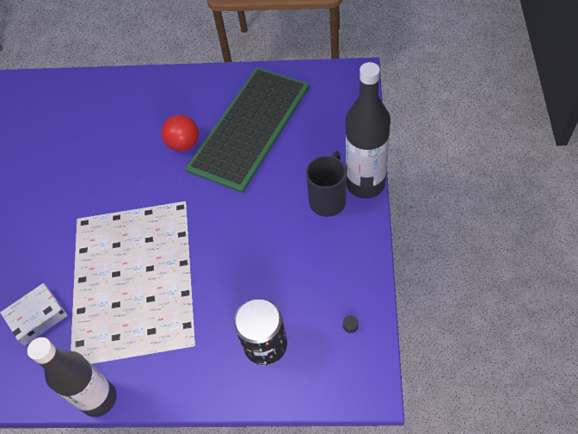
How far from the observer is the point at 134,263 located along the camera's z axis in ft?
3.82

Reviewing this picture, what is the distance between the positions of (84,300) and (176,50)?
1.67 meters

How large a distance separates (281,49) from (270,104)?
1296mm

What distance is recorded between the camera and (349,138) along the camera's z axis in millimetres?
1074

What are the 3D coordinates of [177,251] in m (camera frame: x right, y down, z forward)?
(-0.205, 0.064, 1.172)

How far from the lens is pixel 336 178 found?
118.8 cm

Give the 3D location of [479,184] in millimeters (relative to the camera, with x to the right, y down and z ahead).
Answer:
(648, -110, 2125)

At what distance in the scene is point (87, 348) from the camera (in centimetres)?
108.6

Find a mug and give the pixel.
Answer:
[327,176]

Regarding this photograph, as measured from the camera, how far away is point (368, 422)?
0.98 metres

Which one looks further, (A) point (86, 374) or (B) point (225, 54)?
(B) point (225, 54)

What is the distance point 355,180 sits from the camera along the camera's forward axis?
3.806ft

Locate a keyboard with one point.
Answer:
[248,129]

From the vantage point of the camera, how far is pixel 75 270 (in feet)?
3.83

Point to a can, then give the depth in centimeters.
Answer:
(261,331), 95.8 centimeters

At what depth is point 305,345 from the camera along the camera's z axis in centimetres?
105.5

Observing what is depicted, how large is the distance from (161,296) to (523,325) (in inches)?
46.72

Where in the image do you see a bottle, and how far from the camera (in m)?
(74,378), 0.901 m

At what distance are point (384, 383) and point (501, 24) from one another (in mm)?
1967

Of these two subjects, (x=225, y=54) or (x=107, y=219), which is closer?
(x=107, y=219)
